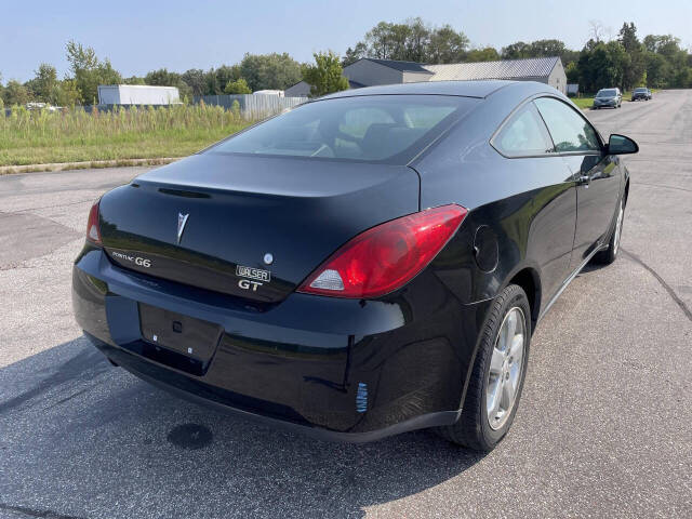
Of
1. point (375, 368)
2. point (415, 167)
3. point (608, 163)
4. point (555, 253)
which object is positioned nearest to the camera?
point (375, 368)

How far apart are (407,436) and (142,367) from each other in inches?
47.5

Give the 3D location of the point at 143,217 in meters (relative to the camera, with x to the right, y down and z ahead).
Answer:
(-0.81, -0.17, 2.25)

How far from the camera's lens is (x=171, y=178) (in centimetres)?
238

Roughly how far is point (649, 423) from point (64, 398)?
288cm

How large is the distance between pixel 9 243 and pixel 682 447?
6.09m

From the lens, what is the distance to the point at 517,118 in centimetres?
293

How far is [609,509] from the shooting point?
2.11 m

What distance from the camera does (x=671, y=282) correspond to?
4.71 m

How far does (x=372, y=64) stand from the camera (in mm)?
68375

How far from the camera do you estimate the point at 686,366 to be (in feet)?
10.7

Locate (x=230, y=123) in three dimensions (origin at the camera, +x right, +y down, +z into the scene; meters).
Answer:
(-3.88, -4.57, 18.95)

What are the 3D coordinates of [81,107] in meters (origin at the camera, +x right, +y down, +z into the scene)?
(-8.06, -4.63, 17.16)

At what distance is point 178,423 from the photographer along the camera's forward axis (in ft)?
8.75

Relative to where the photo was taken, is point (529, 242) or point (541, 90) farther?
point (541, 90)

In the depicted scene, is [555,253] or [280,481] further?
[555,253]

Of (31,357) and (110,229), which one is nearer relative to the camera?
(110,229)

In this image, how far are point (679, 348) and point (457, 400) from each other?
2.13m

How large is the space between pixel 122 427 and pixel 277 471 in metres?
0.81

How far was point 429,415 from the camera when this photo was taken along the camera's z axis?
206 cm

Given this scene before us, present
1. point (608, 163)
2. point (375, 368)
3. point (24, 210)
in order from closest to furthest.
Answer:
point (375, 368) → point (608, 163) → point (24, 210)

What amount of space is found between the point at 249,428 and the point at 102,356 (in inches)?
47.3

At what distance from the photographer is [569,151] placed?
3.41 meters
